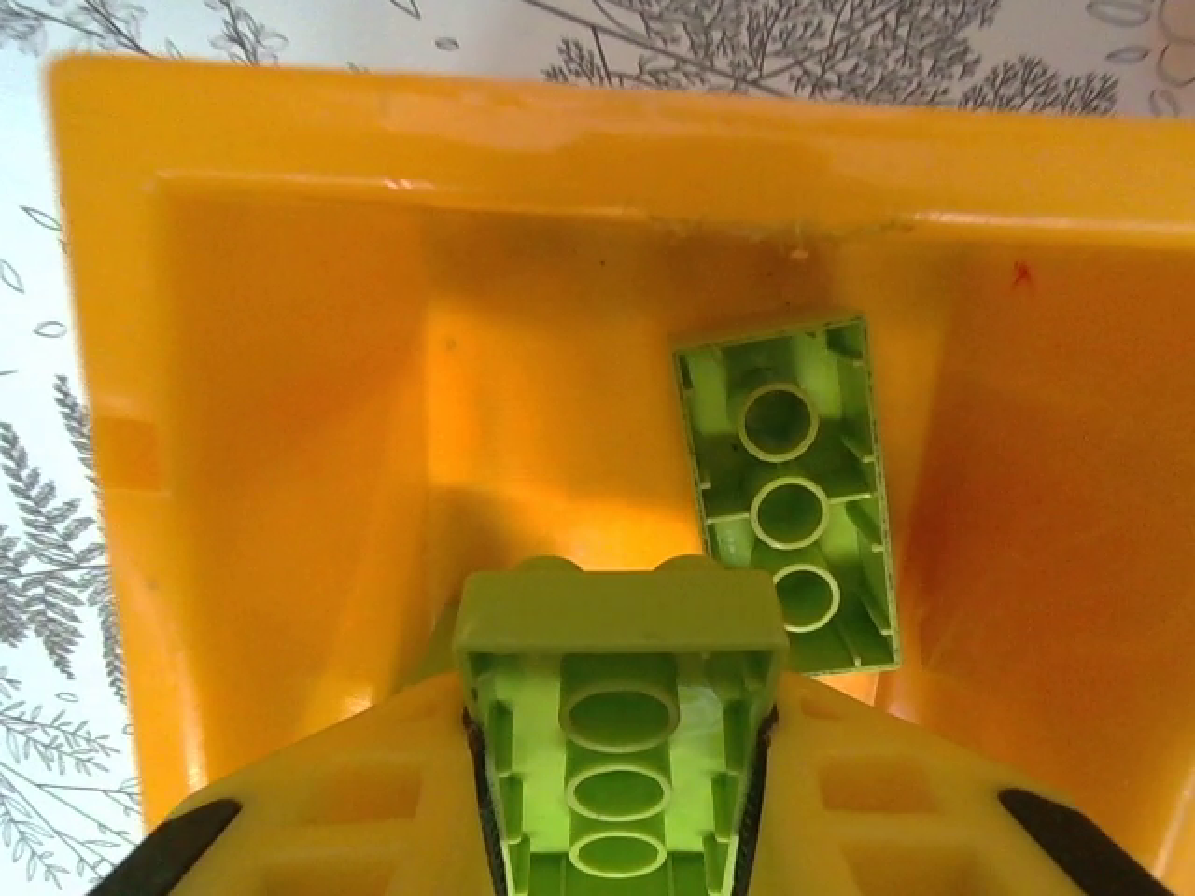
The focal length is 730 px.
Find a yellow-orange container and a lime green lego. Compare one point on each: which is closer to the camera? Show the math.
Yellow-orange container: pixel (383, 307), depth ≈ 11.7 cm
Lime green lego: pixel (620, 689), depth ≈ 7.4 cm
Depths: 7.4 < 11.7
Closer to the camera: lime green lego
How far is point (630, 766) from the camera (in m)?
0.080
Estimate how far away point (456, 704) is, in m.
0.082
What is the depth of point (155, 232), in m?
0.067
